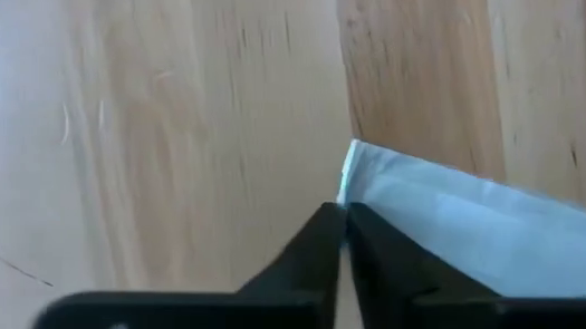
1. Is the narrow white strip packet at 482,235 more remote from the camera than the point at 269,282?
Yep.
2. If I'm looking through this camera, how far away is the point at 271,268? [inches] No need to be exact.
3 in.
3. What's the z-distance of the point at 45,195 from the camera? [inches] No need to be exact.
4 in.
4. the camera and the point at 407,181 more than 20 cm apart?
Nope.
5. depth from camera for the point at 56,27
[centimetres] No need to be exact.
11 cm.
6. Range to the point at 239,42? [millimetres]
101 mm.
